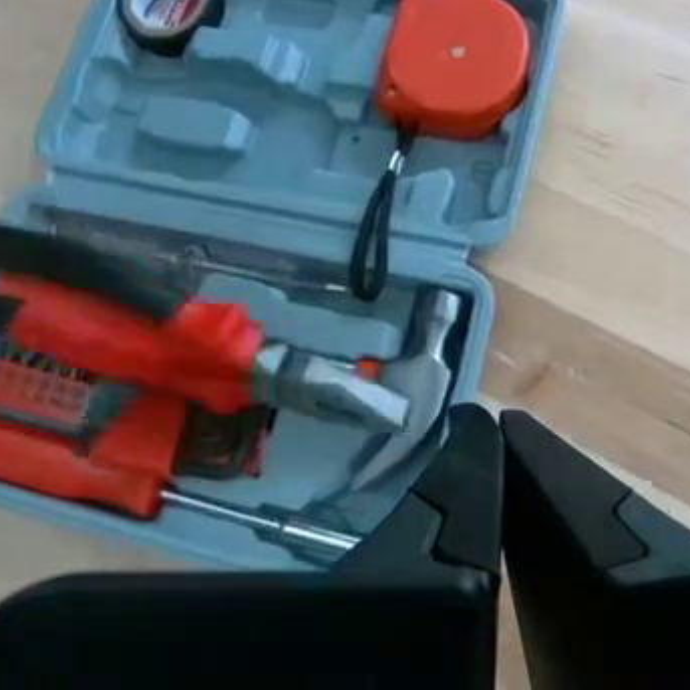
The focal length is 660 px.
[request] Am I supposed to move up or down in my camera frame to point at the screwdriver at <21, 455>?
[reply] Down.
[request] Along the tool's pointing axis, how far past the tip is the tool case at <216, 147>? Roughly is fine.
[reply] 18 cm.
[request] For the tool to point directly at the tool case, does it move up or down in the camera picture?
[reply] Up.
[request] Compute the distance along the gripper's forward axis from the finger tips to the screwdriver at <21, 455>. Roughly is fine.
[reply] 11 cm.
